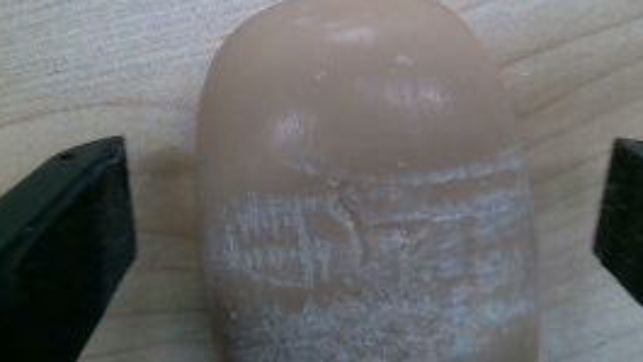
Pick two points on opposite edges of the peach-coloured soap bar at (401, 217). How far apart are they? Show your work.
Physical span ≈ 5.3 cm
Endpoints: (204, 229), (531, 210)
Span in pixels = sqrt((531 - 204)^2 + (229 - 210)^2) = 328 px
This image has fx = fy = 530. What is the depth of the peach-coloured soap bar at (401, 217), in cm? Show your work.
Distance = focal length * physical span / span in pixels = 530 * 5.3 / 328 = 8.6 cm
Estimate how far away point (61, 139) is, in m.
0.11
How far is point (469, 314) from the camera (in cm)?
8.1
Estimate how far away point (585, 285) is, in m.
0.11
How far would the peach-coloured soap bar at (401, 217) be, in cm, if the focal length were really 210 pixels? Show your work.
Distance = focal length * physical span / span in pixels = 210 * 5.3 / 328 = 3.4 cm
